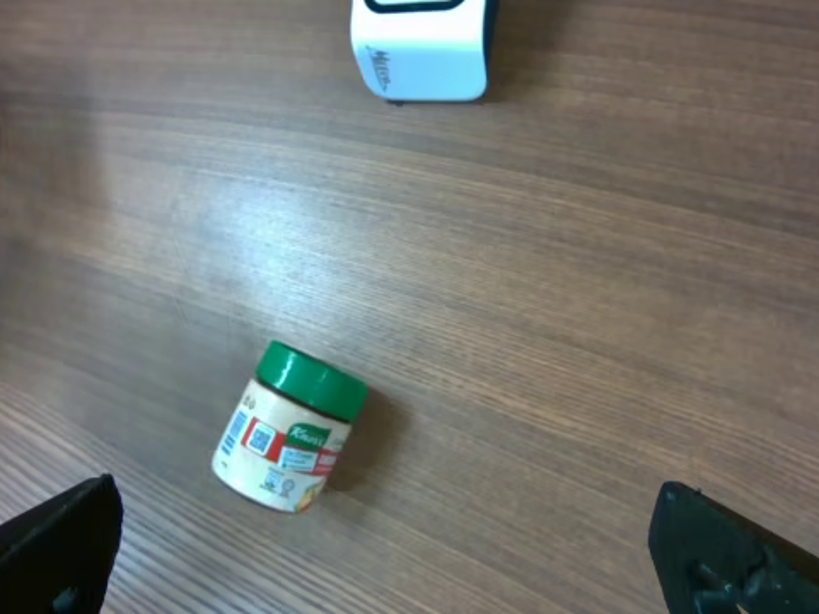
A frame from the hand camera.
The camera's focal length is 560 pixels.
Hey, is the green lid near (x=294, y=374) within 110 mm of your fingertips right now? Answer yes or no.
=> no
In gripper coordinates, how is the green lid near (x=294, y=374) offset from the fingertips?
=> 51 mm left, 89 mm down, 187 mm forward
